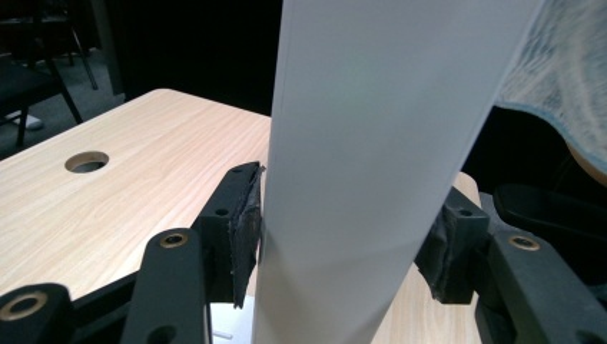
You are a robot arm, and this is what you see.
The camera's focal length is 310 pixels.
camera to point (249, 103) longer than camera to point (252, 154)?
Yes
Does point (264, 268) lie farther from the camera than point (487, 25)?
Yes
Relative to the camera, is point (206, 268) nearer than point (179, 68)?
Yes
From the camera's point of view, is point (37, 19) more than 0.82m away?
Yes
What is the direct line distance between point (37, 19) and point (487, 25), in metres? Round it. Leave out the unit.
1.42
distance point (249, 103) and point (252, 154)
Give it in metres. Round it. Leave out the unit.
0.80
